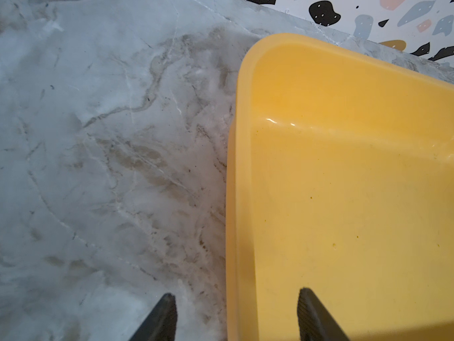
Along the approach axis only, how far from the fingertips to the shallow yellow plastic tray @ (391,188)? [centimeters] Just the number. 12.6
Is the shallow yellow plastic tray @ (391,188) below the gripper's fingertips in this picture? no
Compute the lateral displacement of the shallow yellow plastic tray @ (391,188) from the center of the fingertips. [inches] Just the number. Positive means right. 6.0
